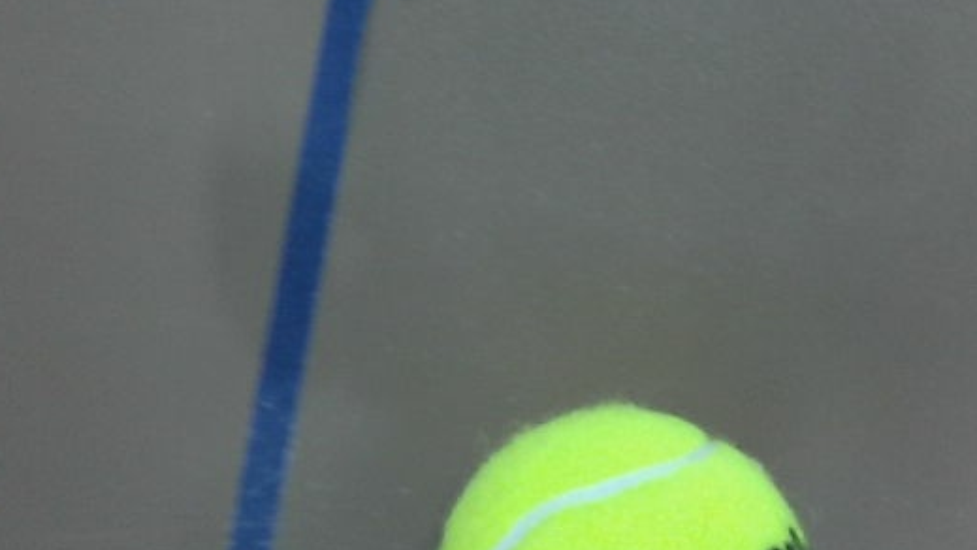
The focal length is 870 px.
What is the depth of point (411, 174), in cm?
21.0
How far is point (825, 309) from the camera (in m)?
0.21
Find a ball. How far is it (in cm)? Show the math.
Position in the image: (612, 503)
Edge pixels: (458, 502), (785, 502)
Span in the image = 785 − 458 = 327 px
Physical span ≈ 5.3 cm
Depth = focal length × physical span ÷ span in the image = 870 × 5.3 ÷ 327 = 14.1 cm
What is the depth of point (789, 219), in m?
0.21
